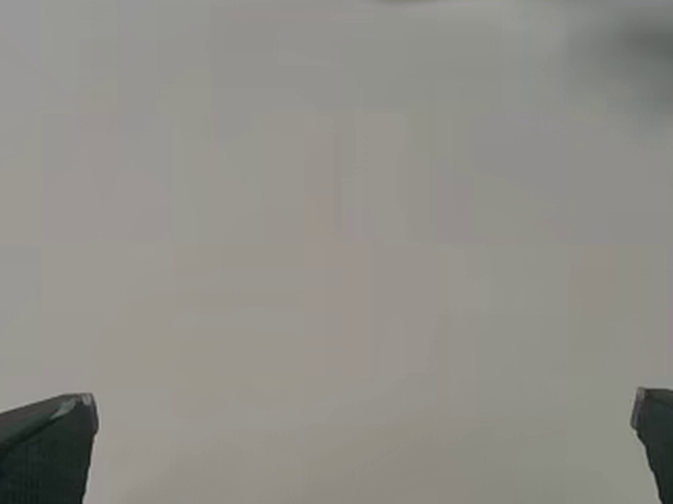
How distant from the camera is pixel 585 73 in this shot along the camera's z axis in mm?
350

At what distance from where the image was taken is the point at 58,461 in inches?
3.39

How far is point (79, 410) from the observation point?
0.306 feet

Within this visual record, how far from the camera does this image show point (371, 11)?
0.348 m

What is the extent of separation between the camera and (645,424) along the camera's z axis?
101 mm

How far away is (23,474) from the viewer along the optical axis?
0.075 m
